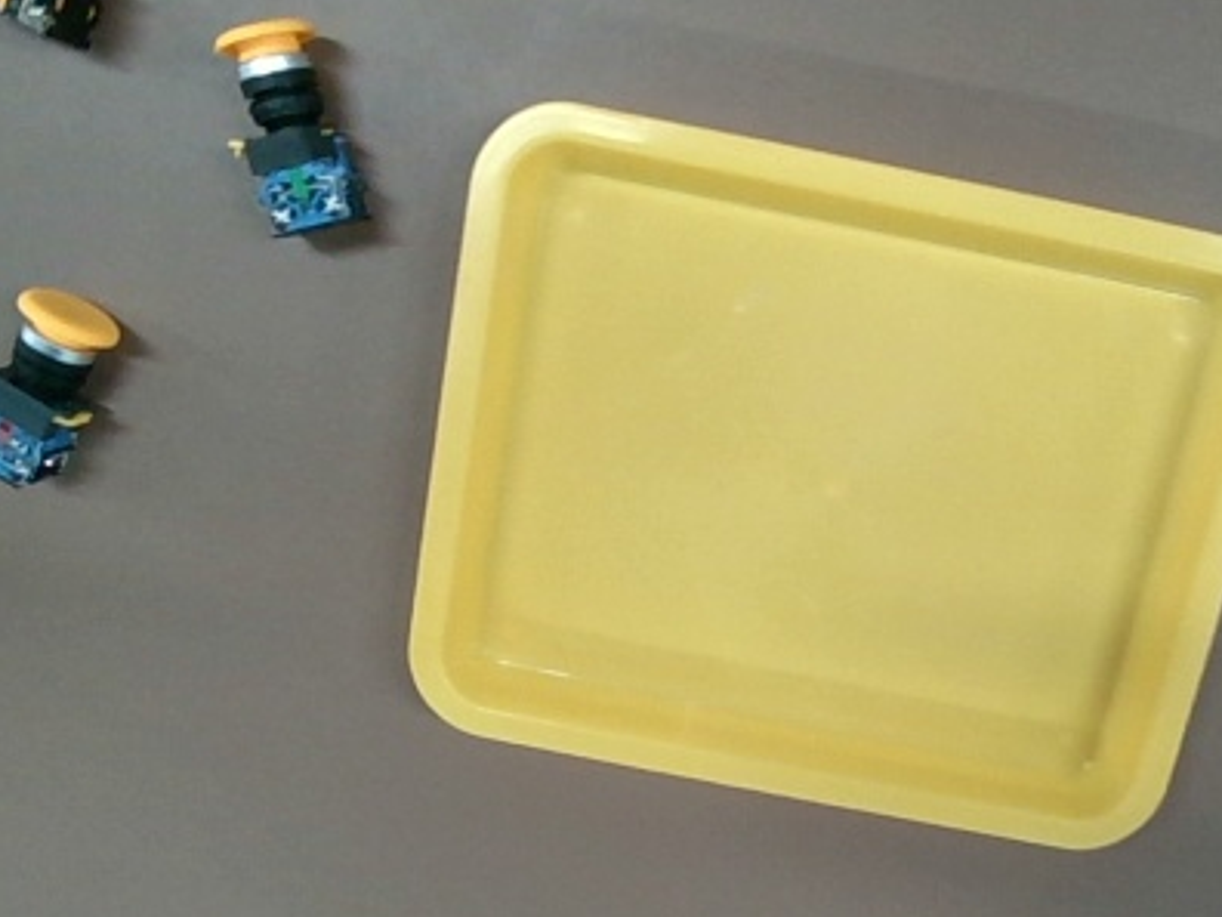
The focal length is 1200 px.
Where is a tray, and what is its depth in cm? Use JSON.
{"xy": [847, 473], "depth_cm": 51.7}
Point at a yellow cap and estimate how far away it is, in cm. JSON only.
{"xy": [66, 319], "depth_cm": 48.2}
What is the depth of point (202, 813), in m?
0.567
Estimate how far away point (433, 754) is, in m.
0.555
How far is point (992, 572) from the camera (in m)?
0.526
